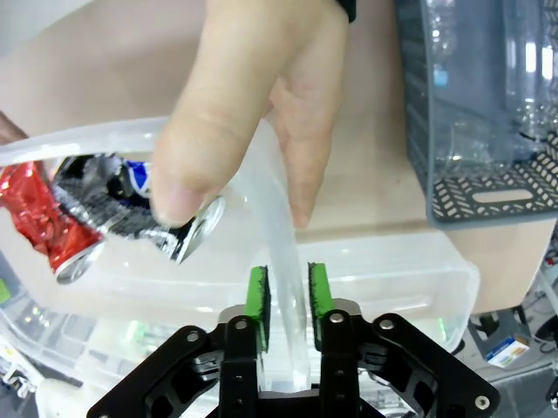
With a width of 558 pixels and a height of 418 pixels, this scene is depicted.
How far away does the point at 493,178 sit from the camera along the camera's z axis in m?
0.310

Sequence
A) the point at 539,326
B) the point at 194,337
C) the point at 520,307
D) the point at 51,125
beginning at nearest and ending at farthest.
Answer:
the point at 194,337 < the point at 51,125 < the point at 520,307 < the point at 539,326

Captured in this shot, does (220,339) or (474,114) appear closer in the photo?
(220,339)

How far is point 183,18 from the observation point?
296 millimetres

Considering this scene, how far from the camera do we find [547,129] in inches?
11.10

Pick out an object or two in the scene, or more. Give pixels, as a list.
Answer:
- dented silver can (123, 213)

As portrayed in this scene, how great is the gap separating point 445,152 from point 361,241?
16.7 centimetres

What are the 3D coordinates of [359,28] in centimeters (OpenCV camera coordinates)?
(8.5, -19.8, 28.7)

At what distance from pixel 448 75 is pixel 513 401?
296.6cm

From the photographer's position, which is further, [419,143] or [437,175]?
[437,175]

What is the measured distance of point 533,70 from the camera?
270 mm

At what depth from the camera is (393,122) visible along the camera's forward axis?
1.112 ft

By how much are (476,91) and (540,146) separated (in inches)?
4.63

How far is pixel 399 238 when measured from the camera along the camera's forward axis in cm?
42.1

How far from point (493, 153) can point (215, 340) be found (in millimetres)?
398

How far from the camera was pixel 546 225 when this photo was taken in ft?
1.250

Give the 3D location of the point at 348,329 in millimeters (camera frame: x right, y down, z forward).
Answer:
(24, 39, 102)

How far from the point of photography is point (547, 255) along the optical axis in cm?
138.2
